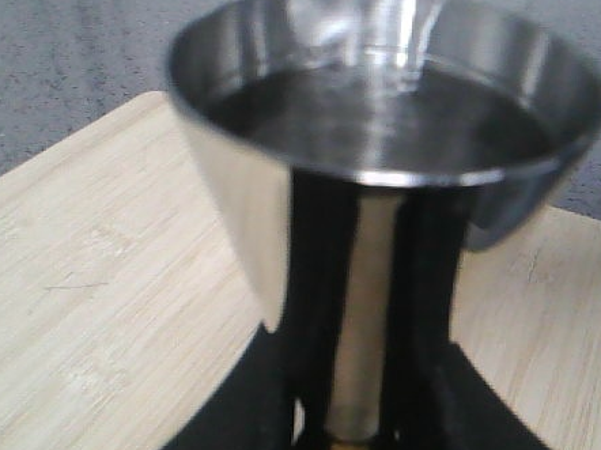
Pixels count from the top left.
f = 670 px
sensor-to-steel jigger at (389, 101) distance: 11 cm.
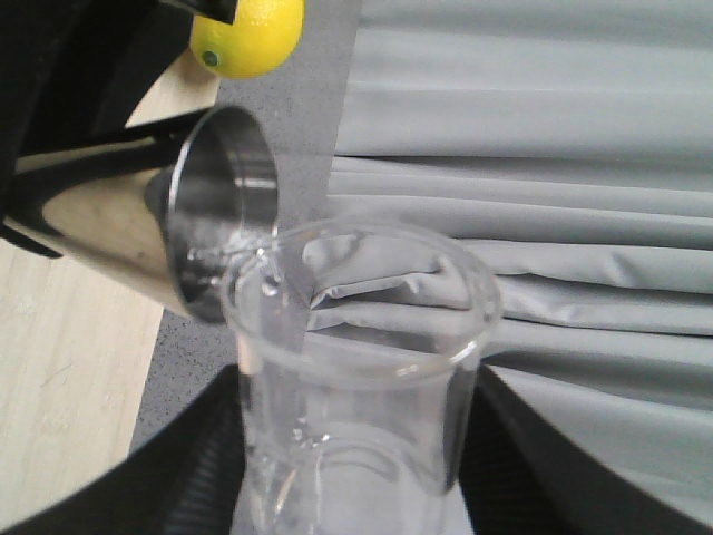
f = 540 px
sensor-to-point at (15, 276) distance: 23 cm.
